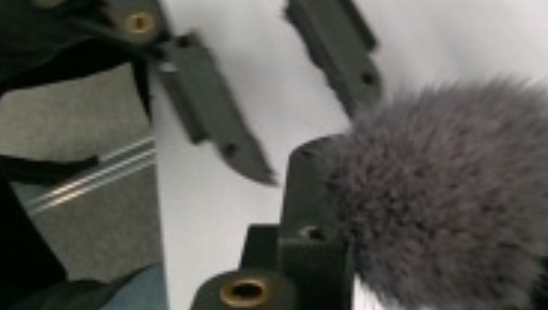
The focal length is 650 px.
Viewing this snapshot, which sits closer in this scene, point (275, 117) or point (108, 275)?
point (275, 117)

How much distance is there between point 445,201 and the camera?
0.237 feet

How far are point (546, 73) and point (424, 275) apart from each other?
0.22 metres

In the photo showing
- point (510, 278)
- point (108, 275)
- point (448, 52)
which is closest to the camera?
point (510, 278)

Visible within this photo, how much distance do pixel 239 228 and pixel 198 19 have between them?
162 mm

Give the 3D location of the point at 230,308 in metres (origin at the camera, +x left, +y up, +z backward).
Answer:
(0.004, -0.016, -0.069)

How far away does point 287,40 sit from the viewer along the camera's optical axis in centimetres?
34.6

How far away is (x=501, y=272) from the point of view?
0.223 ft

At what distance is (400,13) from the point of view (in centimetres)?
32.4

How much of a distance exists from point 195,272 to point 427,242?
0.694 feet

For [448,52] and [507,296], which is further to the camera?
[448,52]

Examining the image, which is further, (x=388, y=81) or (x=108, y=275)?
(x=108, y=275)

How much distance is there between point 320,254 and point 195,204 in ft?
0.75

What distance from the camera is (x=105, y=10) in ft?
0.57

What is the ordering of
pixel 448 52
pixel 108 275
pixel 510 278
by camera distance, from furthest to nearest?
pixel 108 275
pixel 448 52
pixel 510 278

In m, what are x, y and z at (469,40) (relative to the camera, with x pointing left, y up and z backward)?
(-0.091, 0.053, -0.294)

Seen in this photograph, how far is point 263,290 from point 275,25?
30.0 cm

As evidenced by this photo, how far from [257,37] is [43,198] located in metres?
1.19

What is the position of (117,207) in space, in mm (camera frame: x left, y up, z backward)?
(308, -103, -1325)

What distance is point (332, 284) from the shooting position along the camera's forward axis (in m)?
0.08

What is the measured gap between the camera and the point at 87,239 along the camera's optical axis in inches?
51.25

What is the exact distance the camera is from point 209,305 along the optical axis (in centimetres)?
7.0

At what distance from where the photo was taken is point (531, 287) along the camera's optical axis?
0.07m
